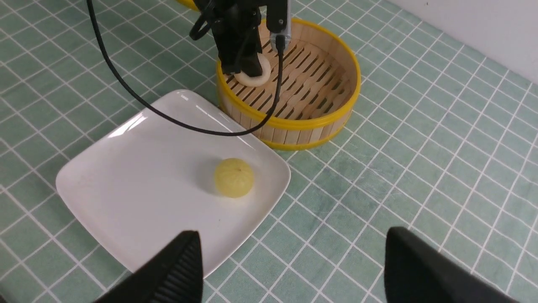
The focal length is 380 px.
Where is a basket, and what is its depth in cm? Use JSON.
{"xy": [320, 89], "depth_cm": 62.1}
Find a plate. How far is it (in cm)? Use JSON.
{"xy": [135, 185], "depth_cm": 51.1}
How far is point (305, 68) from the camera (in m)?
0.64
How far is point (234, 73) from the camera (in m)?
0.57
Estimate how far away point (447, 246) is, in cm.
52.8
